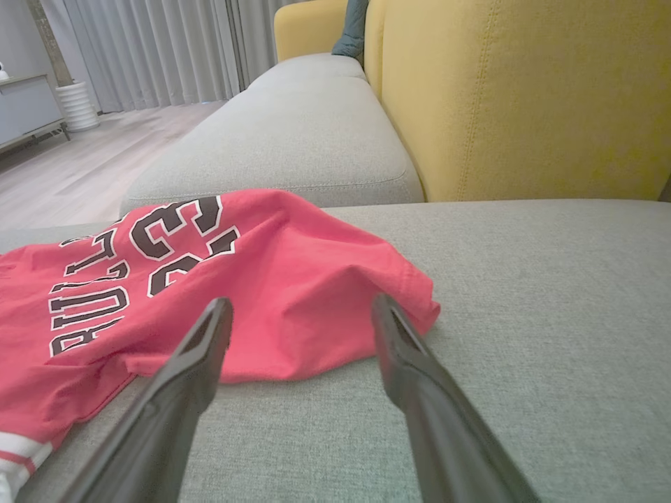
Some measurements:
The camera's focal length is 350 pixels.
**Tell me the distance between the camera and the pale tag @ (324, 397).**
not in view

**Where in the image do you see any backrest, and how far from the camera (in mm)?**
(547, 91), 445mm

